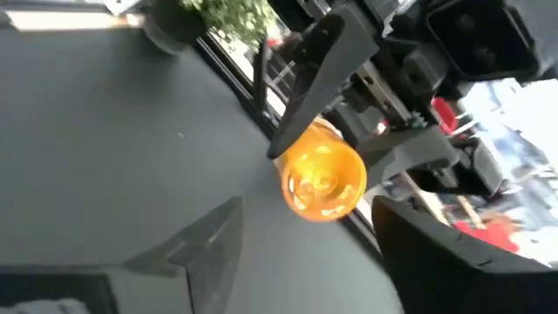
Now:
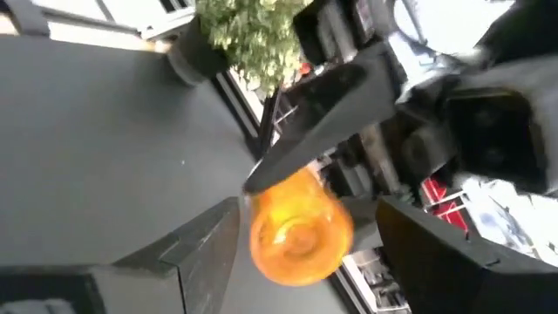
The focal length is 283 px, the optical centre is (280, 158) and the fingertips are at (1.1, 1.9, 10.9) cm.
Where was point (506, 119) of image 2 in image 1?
[484, 13]
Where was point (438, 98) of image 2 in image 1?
[419, 18]
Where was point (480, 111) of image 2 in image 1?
[460, 15]
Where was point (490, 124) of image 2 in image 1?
[472, 24]
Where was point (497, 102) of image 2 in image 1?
[471, 1]
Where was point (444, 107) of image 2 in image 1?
[427, 25]
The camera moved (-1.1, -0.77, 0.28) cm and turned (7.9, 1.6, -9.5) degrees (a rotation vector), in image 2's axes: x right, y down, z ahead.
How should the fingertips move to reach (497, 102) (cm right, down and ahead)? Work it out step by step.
In image 1: (471, 1)
Lens distortion: small
Without the rotation = (471, 1) rotated by (-7.9, -1.6, 9.5) degrees = (468, 81)
Disparity in x = 468 − 497 = -29 px
Pixels from centre = 468 − 280 = 188 px
Depth = (focal length × move right − pixels from centre × move ahead) / disparity = (283 × (-1.1) − 188 × 0.28) / (-29) = (-311.3 − 52.64) / (-29) = -363.94 / (-29) = 12.5 cm
Right of the camera = (x − centre x) × depth / focal length = (497 − 280) × 12.5 / 283 = 9.6 cm
Down from the camera = (y − centre y) × depth / focal length = (102 − 158) × 12.5 / 283 = -2.5 cm
From the fingertips = (right, down, depth) − fingertips = (9.6, -2.5, 12.5) − (1.1, 1.9, 10.9) = (8.5, -4.4, 1.6) cm
Between the fingers? no
